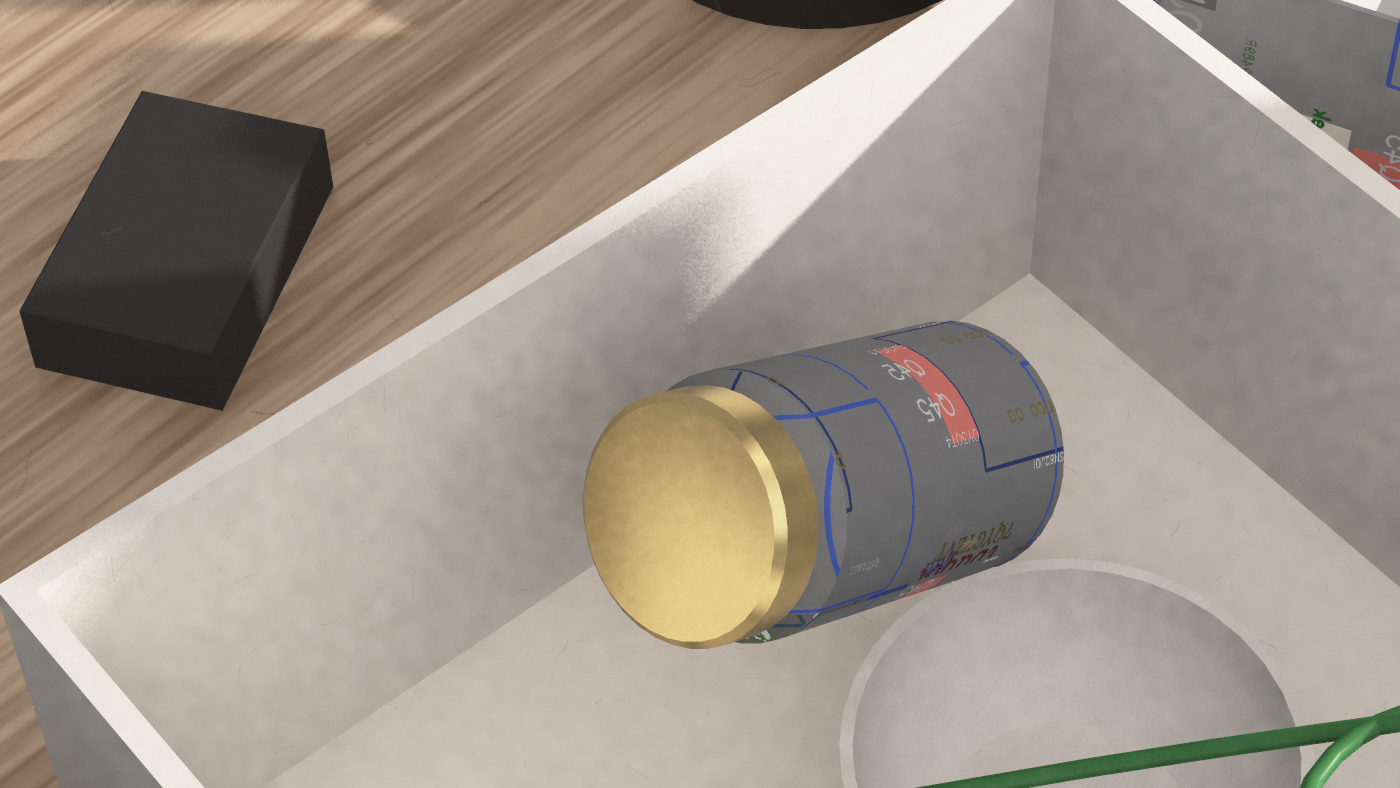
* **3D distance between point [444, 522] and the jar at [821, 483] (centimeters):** 10.6
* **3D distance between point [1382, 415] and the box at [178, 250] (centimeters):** 31.2
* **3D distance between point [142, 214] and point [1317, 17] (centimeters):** 30.8
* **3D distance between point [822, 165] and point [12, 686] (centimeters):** 23.6
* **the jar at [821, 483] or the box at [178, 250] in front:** jar
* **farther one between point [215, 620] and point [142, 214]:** point [142, 214]
